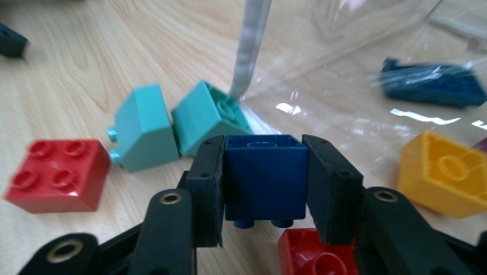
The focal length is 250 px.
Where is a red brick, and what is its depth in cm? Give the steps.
Position in the image: (56, 174)
Edge pixels: (58, 140), (58, 212)
Span in pixels = 212 - 140 = 72 px
Real span ~ 3.5 cm
Distance from the camera = focal length * real span / span in pixels = 250 * 3.5 / 72 = 12.2 cm
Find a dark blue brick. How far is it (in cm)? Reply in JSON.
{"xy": [264, 183], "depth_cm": 8.8}
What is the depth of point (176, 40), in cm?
21.2
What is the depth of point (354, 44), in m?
0.223
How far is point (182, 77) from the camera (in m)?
0.186
